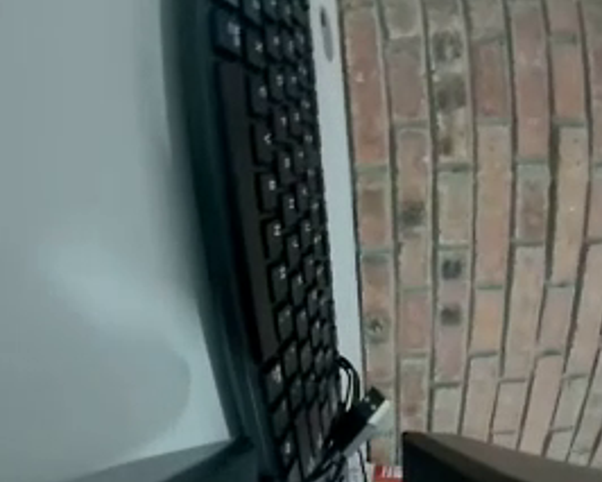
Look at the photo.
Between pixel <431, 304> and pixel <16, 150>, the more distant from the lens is pixel <431, 304>.
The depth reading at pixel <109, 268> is 95 mm.
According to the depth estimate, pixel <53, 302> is 76 mm from the camera.
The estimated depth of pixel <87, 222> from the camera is 88 mm.
